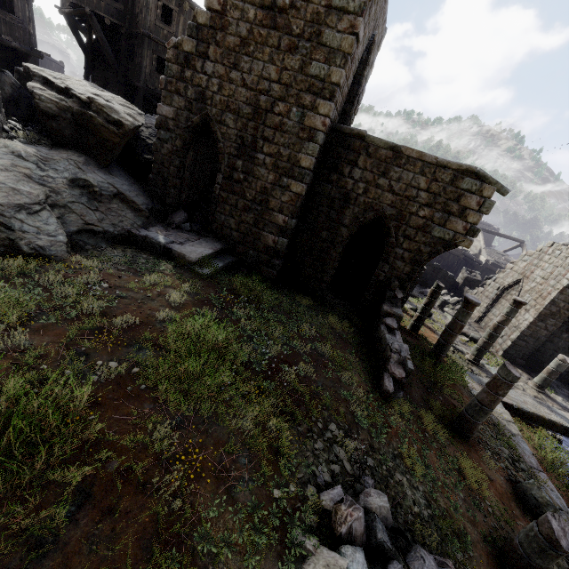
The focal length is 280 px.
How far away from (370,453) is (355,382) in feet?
5.78

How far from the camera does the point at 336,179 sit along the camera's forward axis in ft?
34.1

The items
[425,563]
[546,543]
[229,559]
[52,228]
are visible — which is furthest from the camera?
[52,228]

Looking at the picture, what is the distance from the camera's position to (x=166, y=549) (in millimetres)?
3100

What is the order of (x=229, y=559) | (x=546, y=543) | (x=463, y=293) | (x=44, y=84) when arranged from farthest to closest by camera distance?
1. (x=463, y=293)
2. (x=44, y=84)
3. (x=546, y=543)
4. (x=229, y=559)

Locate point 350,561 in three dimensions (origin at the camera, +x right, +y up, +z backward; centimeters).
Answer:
(87, -364, -374)

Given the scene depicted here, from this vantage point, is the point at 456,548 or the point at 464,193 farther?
the point at 464,193

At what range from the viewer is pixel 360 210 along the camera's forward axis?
1049 cm

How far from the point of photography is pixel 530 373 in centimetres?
1641

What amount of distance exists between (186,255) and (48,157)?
4.94 m

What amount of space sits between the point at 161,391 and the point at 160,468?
1.10 m

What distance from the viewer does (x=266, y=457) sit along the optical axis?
4.46 m

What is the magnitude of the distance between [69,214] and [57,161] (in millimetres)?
2037

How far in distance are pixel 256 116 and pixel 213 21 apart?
2983 mm

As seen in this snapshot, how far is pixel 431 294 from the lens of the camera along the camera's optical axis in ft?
46.5

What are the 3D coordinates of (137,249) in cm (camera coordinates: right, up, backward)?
(-474, 113, -917)

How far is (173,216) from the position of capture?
36.9ft

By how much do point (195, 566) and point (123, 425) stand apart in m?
1.83

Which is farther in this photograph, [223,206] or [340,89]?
[223,206]

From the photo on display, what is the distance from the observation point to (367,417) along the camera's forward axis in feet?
22.0

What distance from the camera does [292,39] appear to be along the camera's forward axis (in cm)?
848

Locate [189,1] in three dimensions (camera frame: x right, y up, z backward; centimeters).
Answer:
(-613, 1832, -1841)

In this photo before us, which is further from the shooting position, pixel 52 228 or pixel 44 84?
pixel 44 84
